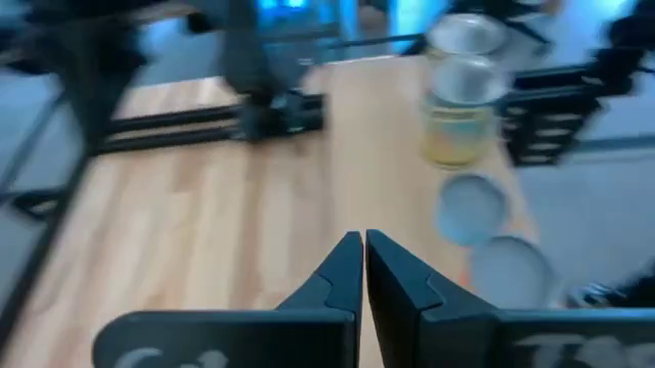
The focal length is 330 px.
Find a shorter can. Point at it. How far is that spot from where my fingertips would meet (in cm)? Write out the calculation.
Where the fingertips would meet: at (361, 245), depth ≈ 11.0 cm
Shorter can: at (469, 87), depth ≈ 28.6 cm
Forward = object depth - fingertip depth = 28.6 - 11.0 = 17.6 cm
Right of the fingertips ≈ 11.0 cm
Down from the fingertips ≈ -10.6 cm
Distance = √(forward² + right² + down²) = √(17.6² + 11.0² + (-10.6)²) = 23.3 cm
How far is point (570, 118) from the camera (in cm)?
56.8
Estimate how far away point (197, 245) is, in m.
0.514
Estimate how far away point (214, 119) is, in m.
0.639
